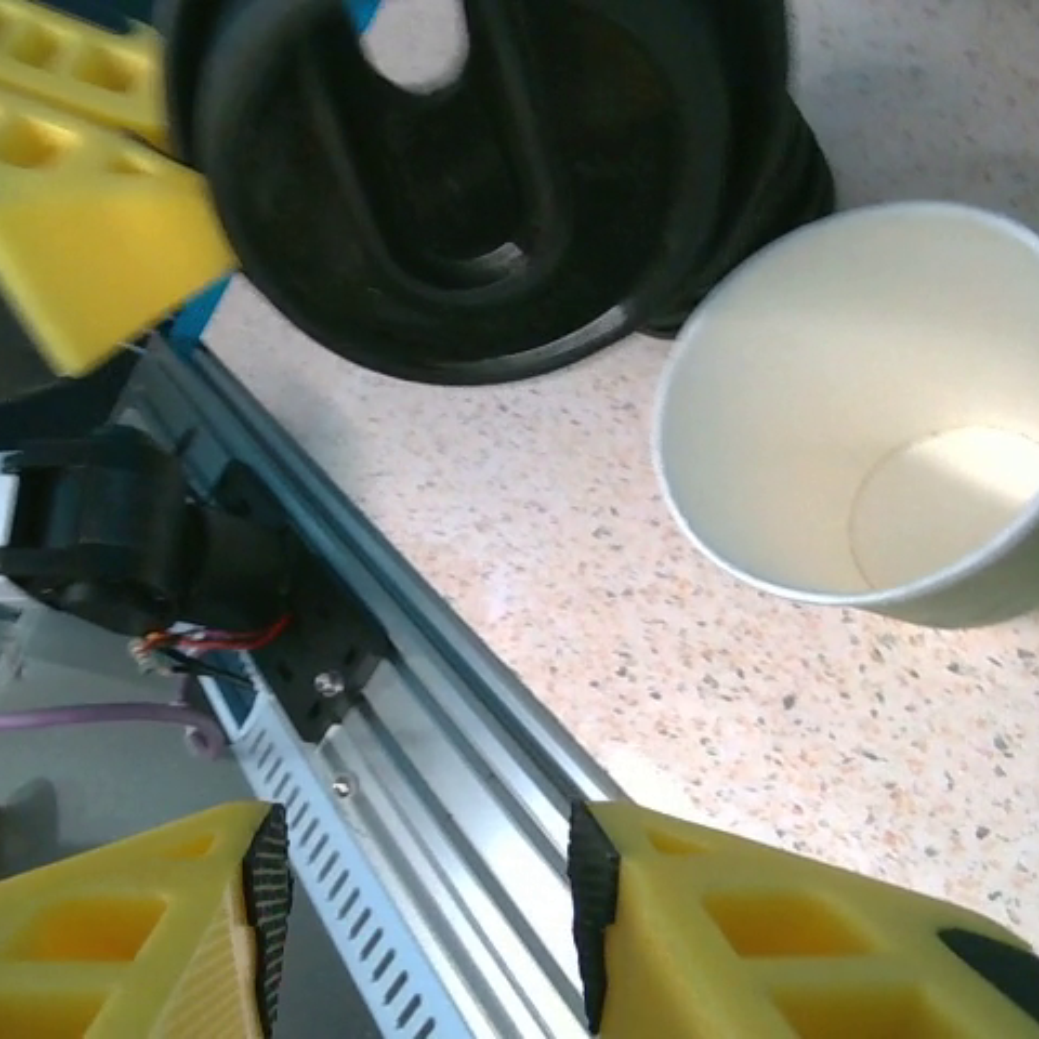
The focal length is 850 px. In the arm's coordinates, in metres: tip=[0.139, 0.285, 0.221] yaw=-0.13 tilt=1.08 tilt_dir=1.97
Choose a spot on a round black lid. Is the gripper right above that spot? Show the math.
Round black lid: pixel (477, 174)
Going straight down, the gripper lands at: (947, 866)
Offset right in the picture ≈ 0.013 m (as if seen from straight overhead; perspective puts the point's pixel left of the landing spot)
Offset up in the picture ≈ 0.087 m
Picture right, in the arm's axes = (cos(yaw), sin(yaw)) = (cos(-0.13), sin(-0.13)) = (0.992, -0.130)
Picture up, in the arm's axes = (-sin(yaw), cos(yaw)) = (0.130, 0.992)
Move = offset right × picture right + offset up × picture up = 0.013 × (0.992, -0.130) + 0.087 × (0.130, 0.992) = (0.024, 0.085) m
New position = tip + move = (0.139, 0.285) + (0.024, 0.085) = (0.163, 0.370) m
Distance to move = √(0.024² + 0.085²) = 0.088 m
Lined up (within 0.02 m)? 0.088 ≥ 0.02, so no
